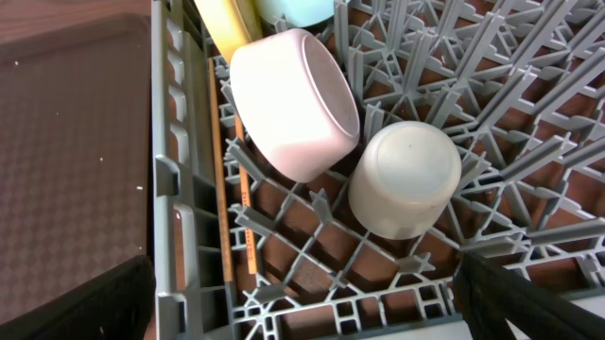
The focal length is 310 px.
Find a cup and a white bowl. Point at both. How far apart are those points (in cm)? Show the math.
Cup: at (406, 175), depth ≈ 18.1 cm
White bowl: at (295, 103), depth ≈ 19.0 cm
Difference across the image ≈ 7.9 cm
Depth difference = 19.0 - 18.1 = 0.9 cm
Distance = √(difference across the image² + depth difference²) = √(7.9² + 0.9²) = 8.0 cm
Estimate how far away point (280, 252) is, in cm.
28.6
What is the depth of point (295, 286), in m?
0.28
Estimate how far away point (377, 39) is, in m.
0.34
